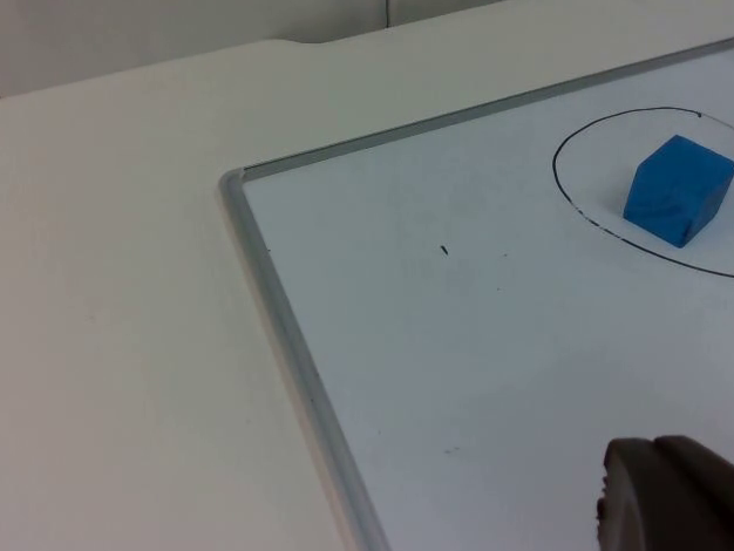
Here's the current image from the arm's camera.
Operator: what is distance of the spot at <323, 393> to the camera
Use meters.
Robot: In camera coordinates, the spot at <323, 393> has a depth of 0.447 m.
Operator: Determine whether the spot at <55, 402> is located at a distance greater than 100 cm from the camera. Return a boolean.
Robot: false
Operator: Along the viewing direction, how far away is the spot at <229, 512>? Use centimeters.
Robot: In camera coordinates, the spot at <229, 512> has a depth of 39.6 cm.
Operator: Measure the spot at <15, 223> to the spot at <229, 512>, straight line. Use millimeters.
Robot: The actual distance between the spot at <15, 223> and the spot at <229, 512> is close to 307 mm.
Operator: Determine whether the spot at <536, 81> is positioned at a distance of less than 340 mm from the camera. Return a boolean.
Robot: false
